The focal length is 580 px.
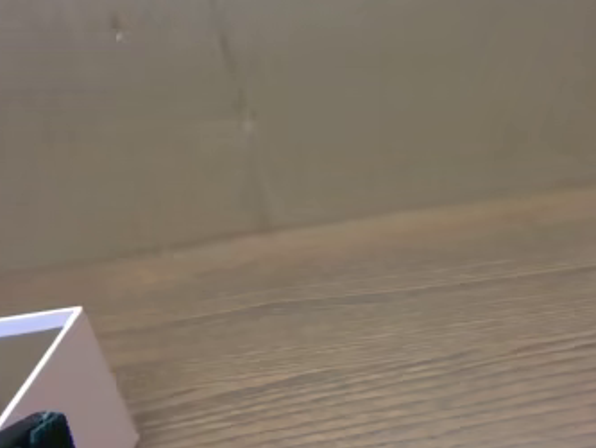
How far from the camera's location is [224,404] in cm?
40.2

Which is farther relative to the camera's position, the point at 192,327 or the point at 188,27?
the point at 188,27

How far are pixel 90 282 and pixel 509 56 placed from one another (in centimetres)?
48.7

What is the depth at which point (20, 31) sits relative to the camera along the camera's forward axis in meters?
0.580

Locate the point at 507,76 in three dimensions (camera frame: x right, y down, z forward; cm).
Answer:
(20.9, -14.7, 56.6)

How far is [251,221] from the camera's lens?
649mm

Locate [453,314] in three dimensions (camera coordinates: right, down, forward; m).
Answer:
(0.120, 0.070, 0.439)

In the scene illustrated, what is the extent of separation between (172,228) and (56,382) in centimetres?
36.1

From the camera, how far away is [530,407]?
336 millimetres

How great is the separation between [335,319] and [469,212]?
217 mm

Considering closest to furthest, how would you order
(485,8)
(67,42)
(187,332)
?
(187,332) < (485,8) < (67,42)

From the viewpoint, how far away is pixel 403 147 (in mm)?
603

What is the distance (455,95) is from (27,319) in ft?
1.416

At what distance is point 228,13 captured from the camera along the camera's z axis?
0.561 m

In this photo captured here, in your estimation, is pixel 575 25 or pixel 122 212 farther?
pixel 122 212

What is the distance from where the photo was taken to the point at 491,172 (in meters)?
0.608

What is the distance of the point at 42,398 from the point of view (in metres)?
0.292

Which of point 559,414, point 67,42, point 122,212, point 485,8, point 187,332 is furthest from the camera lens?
point 122,212

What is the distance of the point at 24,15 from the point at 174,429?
42.2cm

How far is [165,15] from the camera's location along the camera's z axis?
0.566 meters

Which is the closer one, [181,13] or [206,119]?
[181,13]

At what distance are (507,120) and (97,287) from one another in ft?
1.499

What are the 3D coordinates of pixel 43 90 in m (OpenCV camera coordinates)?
(-0.254, -0.134, 0.603)
